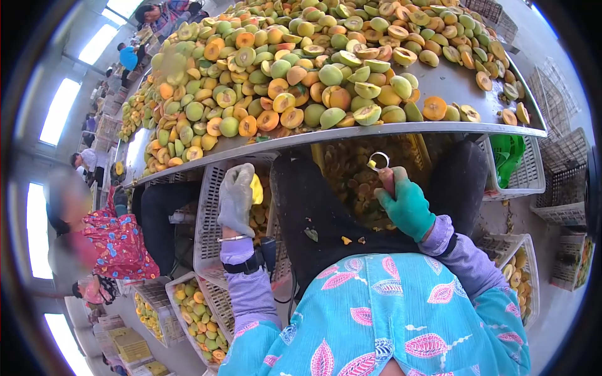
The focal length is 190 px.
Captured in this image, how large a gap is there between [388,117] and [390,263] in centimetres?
28.6

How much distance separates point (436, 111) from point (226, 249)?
514 millimetres

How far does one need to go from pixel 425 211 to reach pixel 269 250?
29.0cm

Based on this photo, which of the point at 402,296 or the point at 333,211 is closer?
the point at 402,296

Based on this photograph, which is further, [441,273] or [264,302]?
[264,302]

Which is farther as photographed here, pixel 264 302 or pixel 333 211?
pixel 333 211

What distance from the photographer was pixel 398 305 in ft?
0.61

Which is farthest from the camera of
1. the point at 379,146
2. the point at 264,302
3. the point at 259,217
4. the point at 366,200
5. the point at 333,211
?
the point at 259,217

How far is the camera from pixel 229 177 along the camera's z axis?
1.168 feet

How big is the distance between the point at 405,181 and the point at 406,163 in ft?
0.94

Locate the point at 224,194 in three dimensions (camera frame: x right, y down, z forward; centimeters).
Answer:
(-15.0, 0.1, 32.6)

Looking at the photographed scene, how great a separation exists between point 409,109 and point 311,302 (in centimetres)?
40.9

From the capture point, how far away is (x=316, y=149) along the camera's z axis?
0.59 metres

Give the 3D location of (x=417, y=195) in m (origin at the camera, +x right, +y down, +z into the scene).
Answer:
(0.179, 0.003, 0.277)

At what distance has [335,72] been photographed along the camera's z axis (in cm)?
37.1

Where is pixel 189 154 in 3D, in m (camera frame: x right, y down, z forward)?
(-0.376, -0.127, 0.524)

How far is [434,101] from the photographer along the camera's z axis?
1.083 feet

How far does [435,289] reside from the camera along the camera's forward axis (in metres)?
0.19

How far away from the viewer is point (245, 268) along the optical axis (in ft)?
1.03

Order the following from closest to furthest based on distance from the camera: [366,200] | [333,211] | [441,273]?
[441,273], [333,211], [366,200]

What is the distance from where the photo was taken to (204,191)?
680 mm

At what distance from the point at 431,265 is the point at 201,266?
78.9cm

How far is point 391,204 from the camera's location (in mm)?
299
